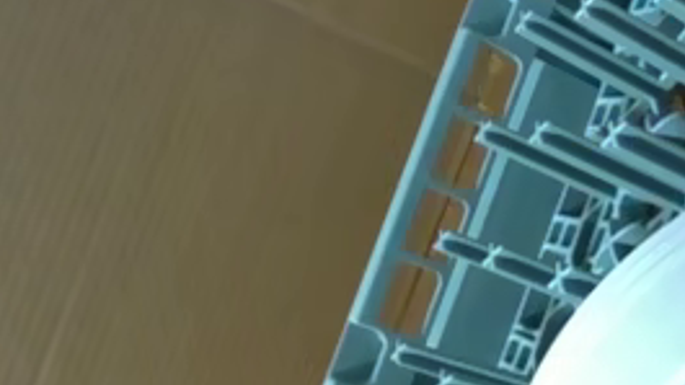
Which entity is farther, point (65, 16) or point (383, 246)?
point (65, 16)

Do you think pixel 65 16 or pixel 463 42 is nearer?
pixel 463 42

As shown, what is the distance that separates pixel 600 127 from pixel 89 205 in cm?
33.4

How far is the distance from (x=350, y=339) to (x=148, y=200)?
0.218 metres

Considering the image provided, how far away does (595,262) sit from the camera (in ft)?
1.269

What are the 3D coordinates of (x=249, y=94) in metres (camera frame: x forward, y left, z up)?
(0.594, 0.061, 0.066)

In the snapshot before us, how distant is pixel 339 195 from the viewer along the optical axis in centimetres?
61.7

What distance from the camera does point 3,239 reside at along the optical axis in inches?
22.26

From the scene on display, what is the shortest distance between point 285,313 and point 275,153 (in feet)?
0.378

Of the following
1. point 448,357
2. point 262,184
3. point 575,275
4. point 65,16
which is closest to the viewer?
point 575,275

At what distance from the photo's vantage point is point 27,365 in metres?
0.577

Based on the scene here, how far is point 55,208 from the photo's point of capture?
0.571 metres

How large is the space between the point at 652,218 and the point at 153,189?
1.125 ft

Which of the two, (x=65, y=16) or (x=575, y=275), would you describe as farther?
(x=65, y=16)

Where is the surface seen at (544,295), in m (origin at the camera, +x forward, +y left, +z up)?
(0.428, -0.105, -0.054)

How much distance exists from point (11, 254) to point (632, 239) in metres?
0.394

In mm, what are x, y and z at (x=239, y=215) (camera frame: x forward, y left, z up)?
(601, 69, -17)

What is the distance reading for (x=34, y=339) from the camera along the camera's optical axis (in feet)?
1.890

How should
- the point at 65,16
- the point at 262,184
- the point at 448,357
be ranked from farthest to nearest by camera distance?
the point at 262,184, the point at 65,16, the point at 448,357

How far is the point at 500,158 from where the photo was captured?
0.433 meters

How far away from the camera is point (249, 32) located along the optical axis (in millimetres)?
589

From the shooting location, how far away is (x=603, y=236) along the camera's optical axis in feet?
1.262

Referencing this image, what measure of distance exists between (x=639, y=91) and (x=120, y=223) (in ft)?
1.154
